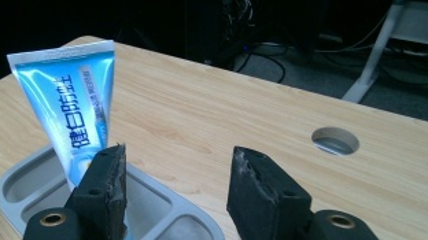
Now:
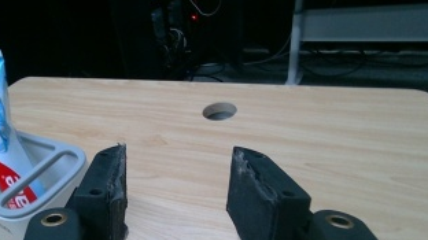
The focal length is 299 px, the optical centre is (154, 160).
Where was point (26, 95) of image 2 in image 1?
hidden
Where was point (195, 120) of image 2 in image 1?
[303, 146]
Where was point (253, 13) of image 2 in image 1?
out of view
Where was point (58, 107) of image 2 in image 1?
[124, 85]
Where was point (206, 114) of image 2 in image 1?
[314, 139]
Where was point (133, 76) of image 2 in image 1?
[191, 45]
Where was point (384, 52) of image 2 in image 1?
out of view
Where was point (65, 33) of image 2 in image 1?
out of view
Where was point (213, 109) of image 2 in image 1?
[323, 133]
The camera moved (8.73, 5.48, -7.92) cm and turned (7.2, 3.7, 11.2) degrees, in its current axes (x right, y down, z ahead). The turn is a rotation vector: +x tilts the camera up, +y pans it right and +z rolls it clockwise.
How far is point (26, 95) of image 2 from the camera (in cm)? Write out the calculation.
Match in image 1: hidden, so can't triangulate
Depth: about 65.1 cm
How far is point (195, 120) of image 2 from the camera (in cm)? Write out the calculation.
Match in image 1: (303, 146)
Lens distortion: small
Without the rotation = (303, 146) rotated by (-7.2, -3.7, -11.2) degrees = (277, 157)
Shift in x = 277 - 195 = 82 px
Pixels from centre = 277 - 154 = 123 px
Depth = (focal length * move right - pixels from centre * move ahead) / shift = (299 * 8.73 - 123 * (-7.92)) / 82 = (2610.27 - (-974.16)) / 82 = 3584.43 / 82 = 43.7 cm
